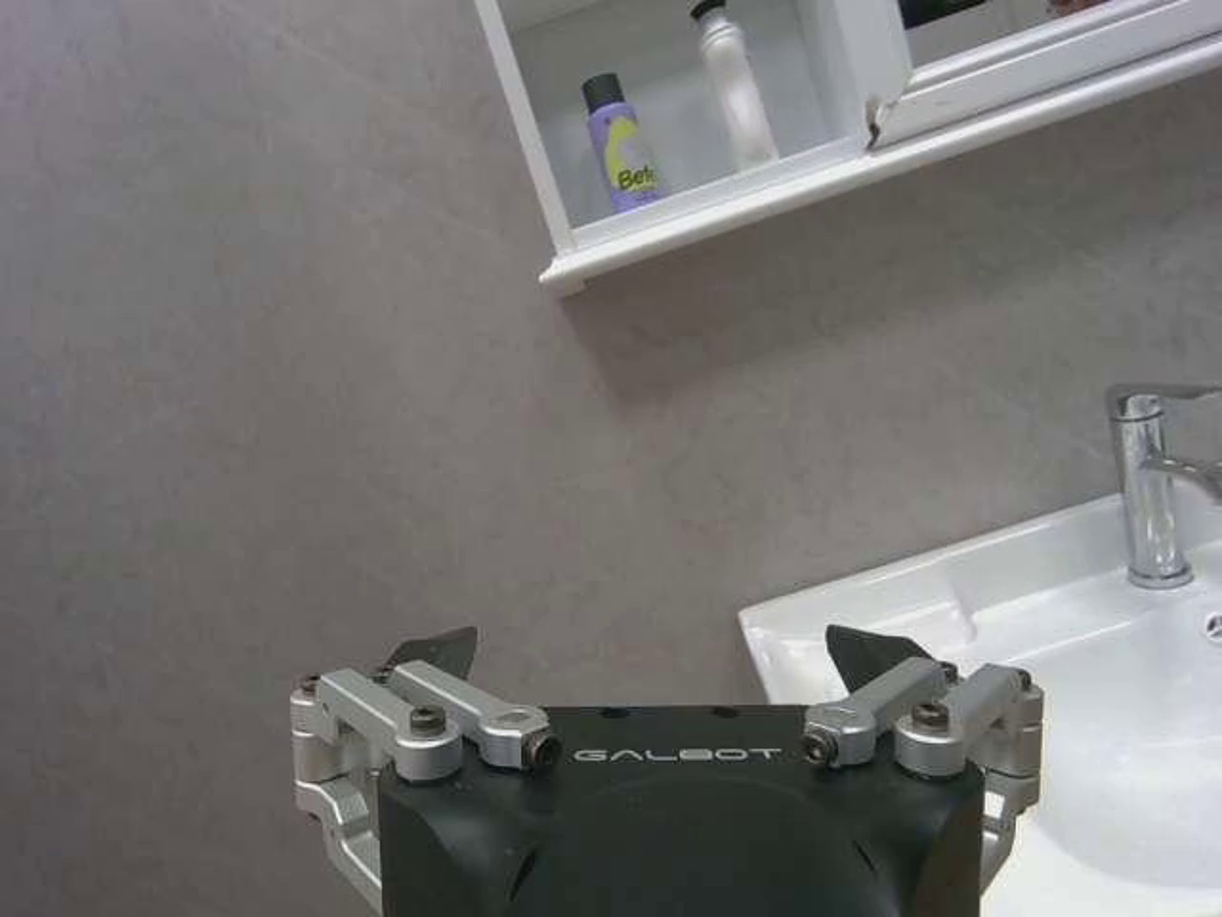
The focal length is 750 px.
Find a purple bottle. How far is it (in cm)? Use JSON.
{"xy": [625, 163], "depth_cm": 47.7}
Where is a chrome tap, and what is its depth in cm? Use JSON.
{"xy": [1148, 469], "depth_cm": 49.8}
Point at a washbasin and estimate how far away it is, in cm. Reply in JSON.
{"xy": [1121, 835], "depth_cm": 41.5}
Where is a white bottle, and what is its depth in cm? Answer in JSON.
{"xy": [722, 46], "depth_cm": 46.0}
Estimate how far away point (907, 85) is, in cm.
44.4
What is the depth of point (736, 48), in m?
0.46
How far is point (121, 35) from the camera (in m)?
0.51
